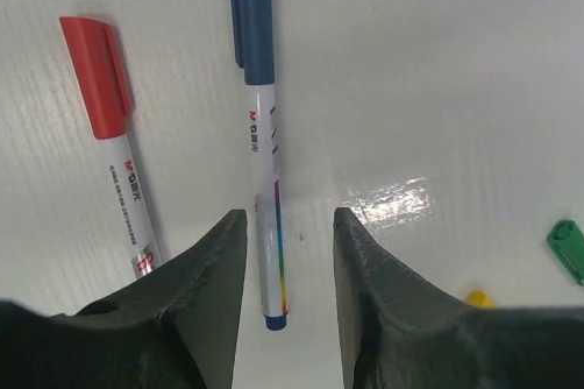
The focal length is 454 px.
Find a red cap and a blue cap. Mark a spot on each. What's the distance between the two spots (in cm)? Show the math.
Red cap: at (98, 81), depth ≈ 15.1 cm
Blue cap: at (256, 27), depth ≈ 15.5 cm
Gap in the image plane ≈ 5.6 cm
Depth gap = 15.5 − 15.1 = 0.4 cm
Distance = √(gap in the image plane² + depth gap²) = √(5.6² + 0.4²) = 5.6 cm
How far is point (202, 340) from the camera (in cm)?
8.7
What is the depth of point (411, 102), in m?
0.180
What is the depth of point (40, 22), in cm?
15.2
